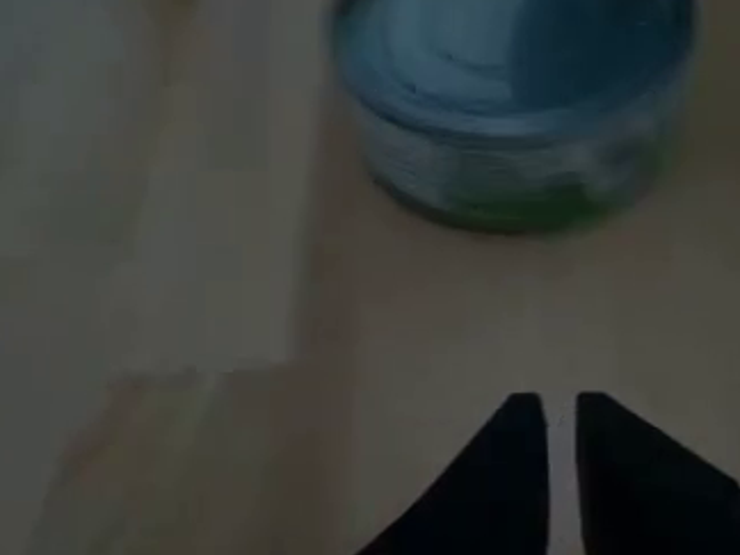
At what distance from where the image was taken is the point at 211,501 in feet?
0.488

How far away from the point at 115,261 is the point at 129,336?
2.4 centimetres

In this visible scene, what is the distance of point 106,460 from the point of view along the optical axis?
0.159m

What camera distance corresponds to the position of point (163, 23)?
0.815ft

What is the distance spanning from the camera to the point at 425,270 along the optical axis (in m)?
0.171

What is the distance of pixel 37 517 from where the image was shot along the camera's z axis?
154 millimetres

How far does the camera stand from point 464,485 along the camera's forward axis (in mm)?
73

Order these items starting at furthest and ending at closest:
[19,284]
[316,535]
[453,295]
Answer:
[19,284] → [453,295] → [316,535]

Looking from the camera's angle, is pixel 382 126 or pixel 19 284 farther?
pixel 19 284

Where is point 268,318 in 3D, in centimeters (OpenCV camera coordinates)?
(-2.2, 0.9, 17.2)

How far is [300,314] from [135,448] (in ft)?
0.141

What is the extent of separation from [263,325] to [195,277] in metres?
0.024

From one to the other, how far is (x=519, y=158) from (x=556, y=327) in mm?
37

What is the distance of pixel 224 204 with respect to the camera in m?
0.196

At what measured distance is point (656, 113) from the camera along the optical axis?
0.163 m

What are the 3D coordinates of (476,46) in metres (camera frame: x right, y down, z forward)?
(0.025, -0.054, 0.173)

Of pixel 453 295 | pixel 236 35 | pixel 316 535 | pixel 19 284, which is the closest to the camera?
pixel 316 535

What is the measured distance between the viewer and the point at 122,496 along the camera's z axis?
153mm

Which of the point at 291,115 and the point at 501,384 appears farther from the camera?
the point at 291,115

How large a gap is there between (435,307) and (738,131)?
9.1 cm

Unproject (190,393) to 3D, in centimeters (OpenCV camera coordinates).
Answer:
(-3.7, 2.5, 16.4)

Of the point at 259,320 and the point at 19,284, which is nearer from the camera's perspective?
the point at 259,320

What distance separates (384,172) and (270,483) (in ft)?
0.254
